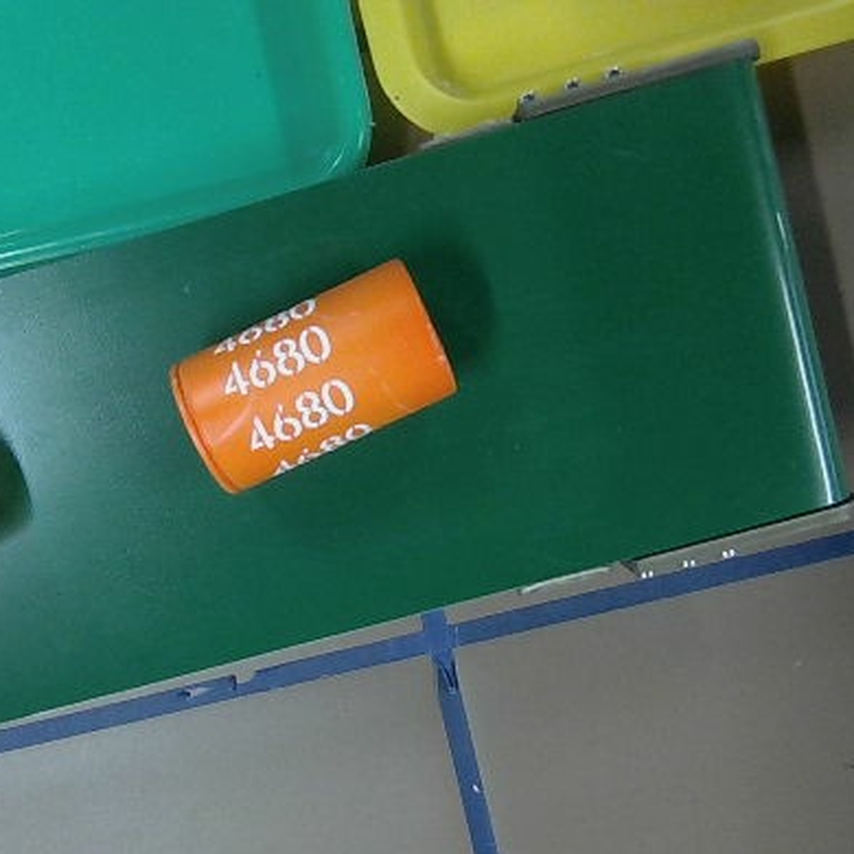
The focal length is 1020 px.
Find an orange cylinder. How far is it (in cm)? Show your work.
Location: (344, 362)
Edges: (190, 435), (430, 323)
Apparent span = √((430 − 190)² + (435 − 323)²) = 265 px
Actual span ≈ 8.0 cm
Depth = focal length × actual span / apparent span = 1020 × 8.0 / 265 = 30.8 cm
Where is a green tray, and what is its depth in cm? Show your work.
Location: (596, 250)
Edges: (142, 240), (250, 654)
Apparent span = √((250 − 142)² + (654 − 240)²) = 428 px
Actual span ≈ 14.5 cm
Depth = focal length × actual span / apparent span = 1020 × 14.5 / 428 = 34.6 cm
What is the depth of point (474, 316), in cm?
33.8
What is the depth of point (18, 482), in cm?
35.3
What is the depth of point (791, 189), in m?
0.396
